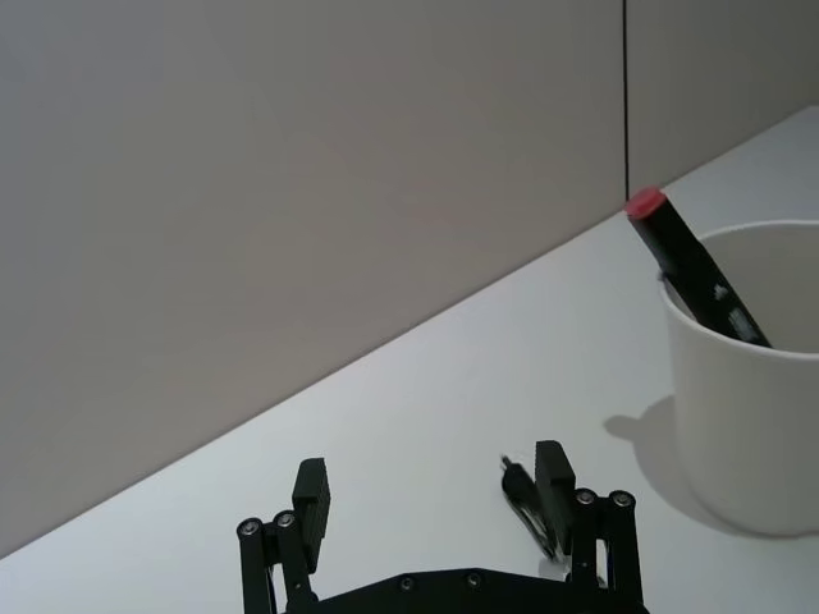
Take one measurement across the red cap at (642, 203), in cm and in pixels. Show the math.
Real size ≈ 1.4 cm
Edges: (629, 216), (658, 190)
Size in the image = √((658 - 629)² + (216 - 190)²) = 39 px
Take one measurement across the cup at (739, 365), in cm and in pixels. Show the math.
Real size ≈ 14.2 cm
Edges: (739, 225), (739, 526)
Size in the image = 526 - 225 = 301 px
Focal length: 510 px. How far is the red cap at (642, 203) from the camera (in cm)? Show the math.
Distance from the camera = focal length × real size / size in the image = 510 × 1.4 / 39 = 18.3 cm
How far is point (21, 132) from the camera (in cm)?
23.9
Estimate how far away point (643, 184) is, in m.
0.486
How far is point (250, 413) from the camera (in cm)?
36.2
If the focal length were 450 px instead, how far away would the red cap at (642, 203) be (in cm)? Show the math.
Distance from the camera = focal length × real size / size in the image = 450 × 1.4 / 39 = 16.2 cm
